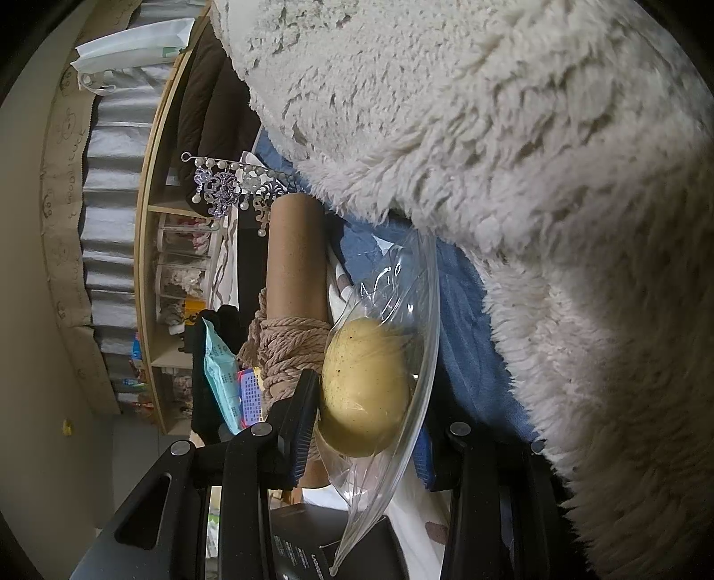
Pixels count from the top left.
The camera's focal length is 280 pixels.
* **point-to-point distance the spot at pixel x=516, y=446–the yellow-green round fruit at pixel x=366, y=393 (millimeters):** 55
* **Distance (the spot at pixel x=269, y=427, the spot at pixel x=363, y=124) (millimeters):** 105
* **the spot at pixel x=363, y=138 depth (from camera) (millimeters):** 86
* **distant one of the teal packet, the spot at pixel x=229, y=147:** spot at pixel x=229, y=147
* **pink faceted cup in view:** false
